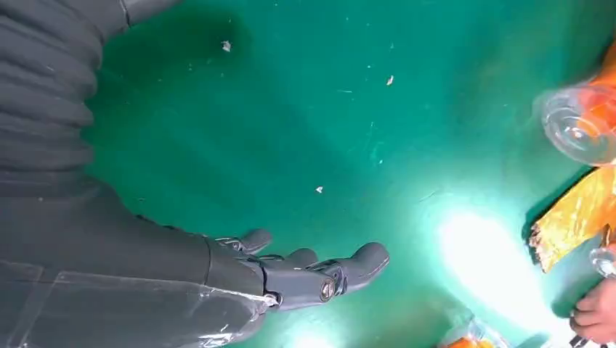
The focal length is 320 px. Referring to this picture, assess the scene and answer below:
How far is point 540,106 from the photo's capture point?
245mm

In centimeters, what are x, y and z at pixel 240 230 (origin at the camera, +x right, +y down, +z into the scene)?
(-4.1, 3.2, 18.8)

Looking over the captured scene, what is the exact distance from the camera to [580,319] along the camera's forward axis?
1.719 feet

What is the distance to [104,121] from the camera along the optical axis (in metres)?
0.136

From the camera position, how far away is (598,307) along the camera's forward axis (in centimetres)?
50.3

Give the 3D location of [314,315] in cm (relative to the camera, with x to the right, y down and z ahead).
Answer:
(0.5, 11.4, 25.5)

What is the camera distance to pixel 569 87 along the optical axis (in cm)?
24.5

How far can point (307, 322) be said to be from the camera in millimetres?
257

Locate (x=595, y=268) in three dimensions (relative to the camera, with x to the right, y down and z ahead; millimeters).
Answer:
(442, 143, 480)

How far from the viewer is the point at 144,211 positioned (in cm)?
16.1

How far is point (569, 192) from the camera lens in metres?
0.317

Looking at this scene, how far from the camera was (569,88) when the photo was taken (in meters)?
0.238
